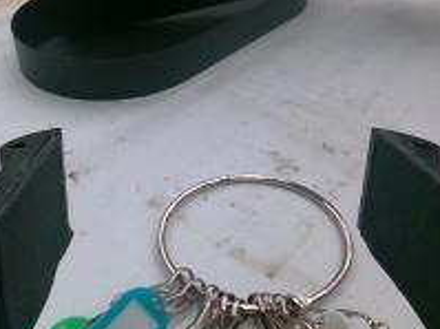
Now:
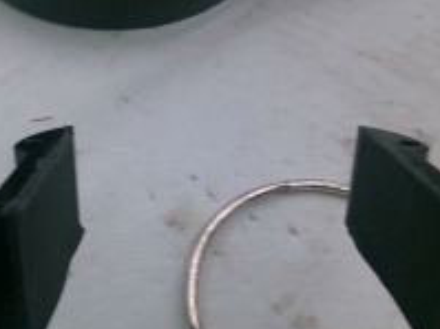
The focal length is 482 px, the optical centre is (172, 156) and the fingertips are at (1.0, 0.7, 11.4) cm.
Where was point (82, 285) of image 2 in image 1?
[91, 239]
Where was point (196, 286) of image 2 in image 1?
[165, 235]
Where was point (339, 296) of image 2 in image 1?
[260, 237]
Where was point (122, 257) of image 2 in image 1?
[118, 223]
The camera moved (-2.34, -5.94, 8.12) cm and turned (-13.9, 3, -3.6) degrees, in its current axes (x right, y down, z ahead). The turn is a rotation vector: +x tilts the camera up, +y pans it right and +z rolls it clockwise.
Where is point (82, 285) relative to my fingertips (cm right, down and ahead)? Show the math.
In image 1: (91, 239)
Lens distortion: small
With the camera's turn undone = (91, 239) rotated by (13.9, -3, 3.6) degrees = (64, 115)
Disparity in y = 115 - 285 = -170 px
Pixels from centre = 115 - 156 = -41 px
Depth = (focal length * move down - pixels from centre * move ahead) / disparity = (482 * (-5.94) - (-41) * 8.12) / (-170) = (-2863.08 - (-332.92)) / (-170) = -2530.16 / (-170) = 14.9 cm
Right of the camera = (x - centre x) * depth / focal length = (82 - 172) * 14.9 / 482 = -2.8 cm
Down from the camera = (y - centre y) * depth / focal length = (285 - 156) * 14.9 / 482 = 4.0 cm
Offset = (right, down, depth) - fingertips = (-2.8, 4.0, 14.9) - (1.0, 0.7, 11.4) = (-3.8, 3.3, 3.5) cm
Between the fingers? no
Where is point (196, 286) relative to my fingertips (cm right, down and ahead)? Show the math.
In image 1: (165, 235)
Lens distortion: small
With the camera's turn undone = (165, 235) rotated by (13.9, -3, 3.6) degrees = (139, 116)
Disparity in y = 116 - 286 = -170 px
Pixels from centre = 116 - 156 = -40 px
Depth = (focal length * move down - pixels from centre * move ahead) / disparity = (482 * (-5.94) - (-40) * 8.12) / (-170) = (-2863.08 - (-324.8)) / (-170) = -2538.28 / (-170) = 14.9 cm
Right of the camera = (x - centre x) * depth / focal length = (196 - 172) * 14.9 / 482 = 0.7 cm
Down from the camera = (y - centre y) * depth / focal length = (286 - 156) * 14.9 / 482 = 4.0 cm
Offset = (right, down, depth) - fingertips = (0.7, 4.0, 14.9) - (1.0, 0.7, 11.4) = (-0.3, 3.3, 3.5) cm
Between the fingers? no
